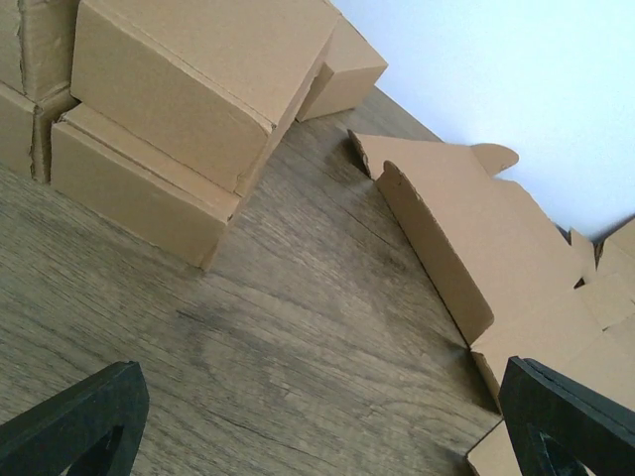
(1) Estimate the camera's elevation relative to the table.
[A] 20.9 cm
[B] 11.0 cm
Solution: A
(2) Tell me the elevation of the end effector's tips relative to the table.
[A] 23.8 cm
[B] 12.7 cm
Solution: B
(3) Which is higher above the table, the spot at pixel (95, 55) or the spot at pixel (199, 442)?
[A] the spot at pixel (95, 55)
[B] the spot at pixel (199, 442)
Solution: A
